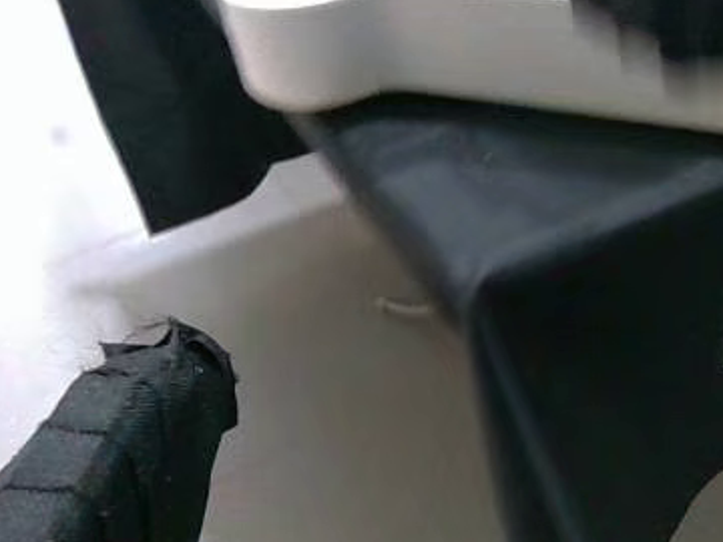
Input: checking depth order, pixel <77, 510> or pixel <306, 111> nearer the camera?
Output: pixel <77, 510>
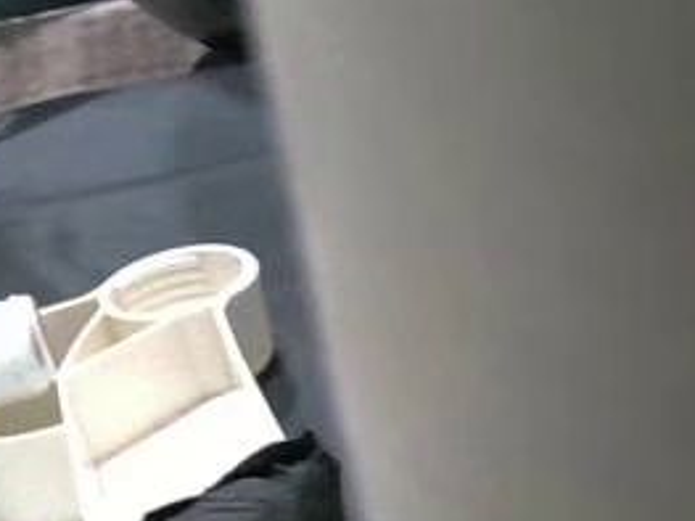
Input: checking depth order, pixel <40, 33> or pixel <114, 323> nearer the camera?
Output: pixel <114, 323>
